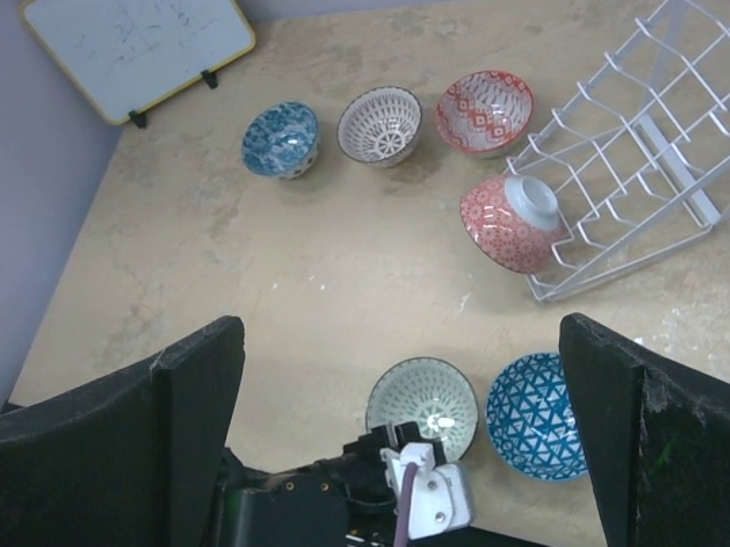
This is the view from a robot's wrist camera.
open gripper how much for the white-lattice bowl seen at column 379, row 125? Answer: 4.1 inches, roughly.
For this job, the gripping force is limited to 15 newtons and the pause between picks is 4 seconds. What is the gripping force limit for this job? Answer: The gripping force limit is 15 newtons.
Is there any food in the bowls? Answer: No, the bowls look empty.
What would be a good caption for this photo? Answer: Patterned bowls beside a white wire rack
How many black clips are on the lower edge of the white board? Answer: There are two black clips.
